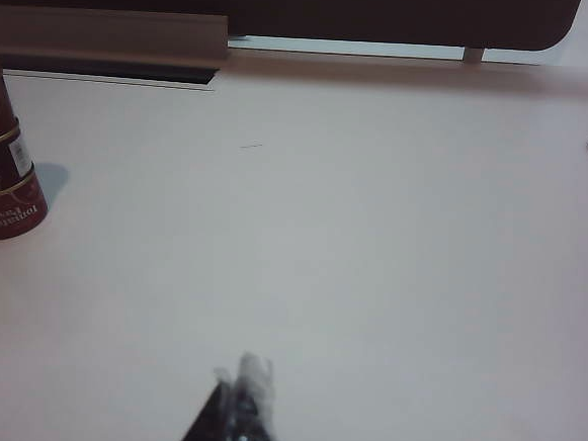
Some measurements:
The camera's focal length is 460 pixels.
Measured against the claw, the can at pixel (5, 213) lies left.
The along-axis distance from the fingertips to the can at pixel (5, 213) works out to 20.0 cm.
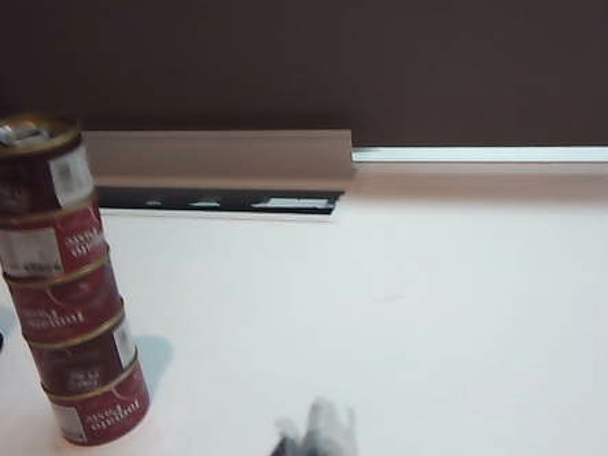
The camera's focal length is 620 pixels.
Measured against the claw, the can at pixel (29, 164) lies left.
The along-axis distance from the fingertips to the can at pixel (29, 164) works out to 19.9 cm.
